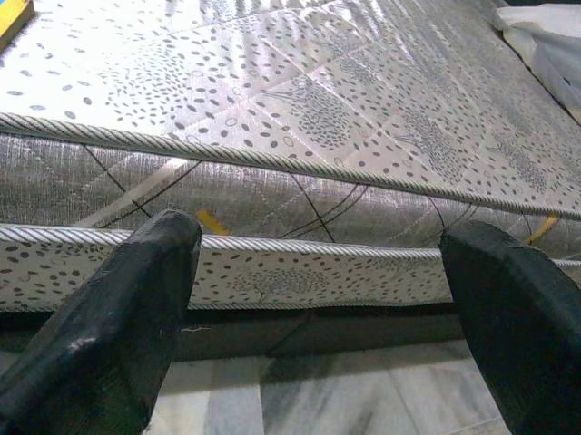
Comparing the surface at (520, 374) with the surface at (142, 127), the nearer to the camera is the surface at (520, 374).
From the camera's viewpoint, the farther of the surface at (140, 110) and the surface at (506, 252) is the surface at (140, 110).
The distance from the camera to the surface at (43, 300) is 32.7 cm.
Comparing the surface at (509, 84) with the surface at (32, 275), the object at greater depth is the surface at (509, 84).
